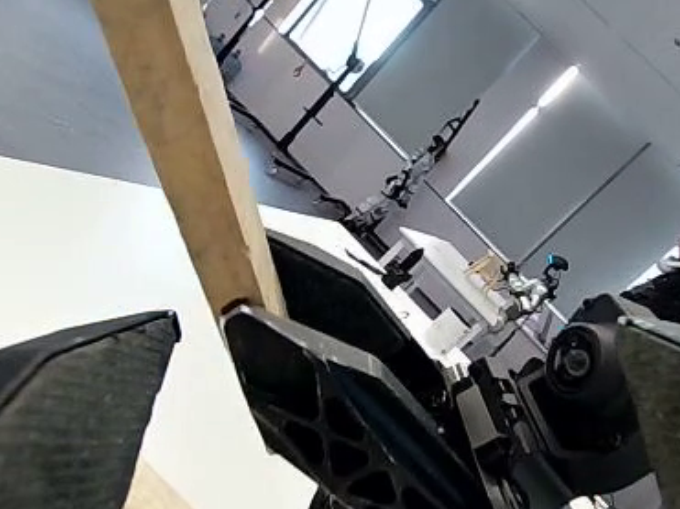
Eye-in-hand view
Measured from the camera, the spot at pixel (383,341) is 16.5 cm away.
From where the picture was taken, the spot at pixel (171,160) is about 10.8 cm away.
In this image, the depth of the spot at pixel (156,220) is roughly 73.3 cm.
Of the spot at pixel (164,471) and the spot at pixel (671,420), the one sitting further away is the spot at pixel (164,471).
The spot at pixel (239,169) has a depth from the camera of 11.3 cm.
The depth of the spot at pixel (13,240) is 50.9 cm.
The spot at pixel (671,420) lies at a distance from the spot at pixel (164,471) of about 40.4 cm.
